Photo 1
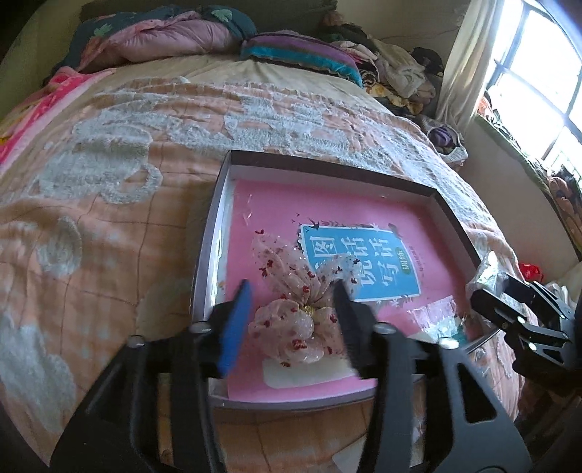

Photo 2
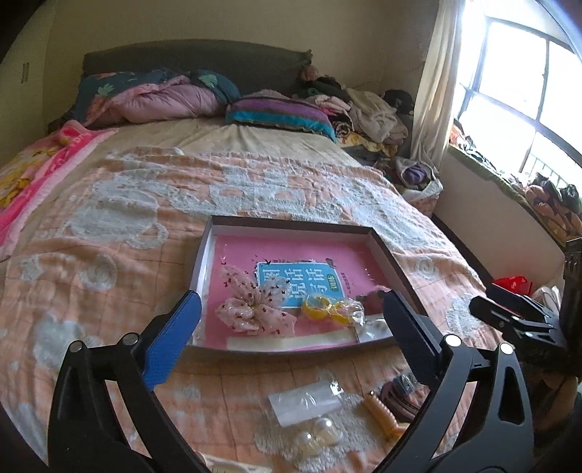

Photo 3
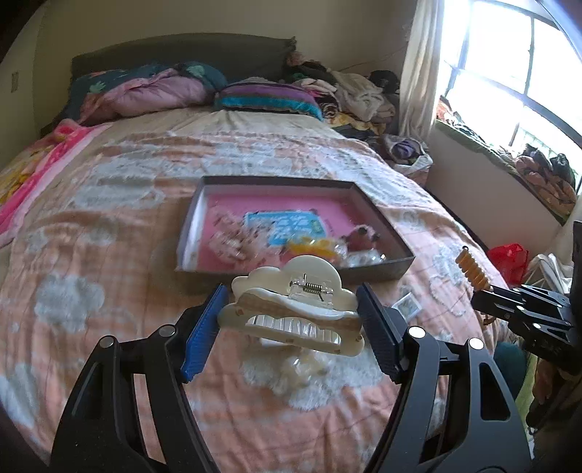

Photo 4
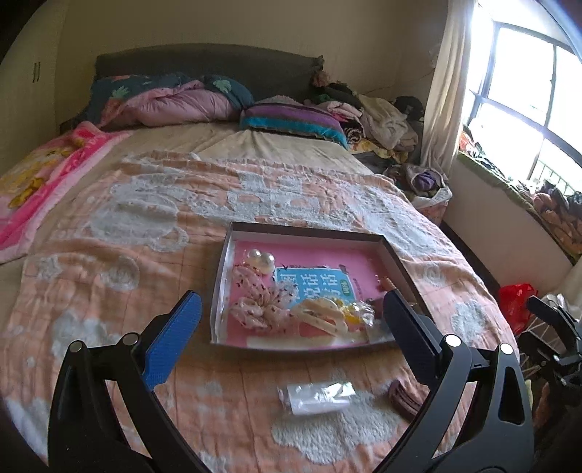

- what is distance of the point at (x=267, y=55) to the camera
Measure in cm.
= 152.0
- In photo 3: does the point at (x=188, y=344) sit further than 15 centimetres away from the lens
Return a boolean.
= false
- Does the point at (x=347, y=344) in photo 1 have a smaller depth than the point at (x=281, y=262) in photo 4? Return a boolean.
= true
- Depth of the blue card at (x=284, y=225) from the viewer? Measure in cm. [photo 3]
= 34.7
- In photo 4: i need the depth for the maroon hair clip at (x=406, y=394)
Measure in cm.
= 20.8
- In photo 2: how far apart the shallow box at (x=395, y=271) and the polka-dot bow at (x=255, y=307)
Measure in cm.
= 23.6
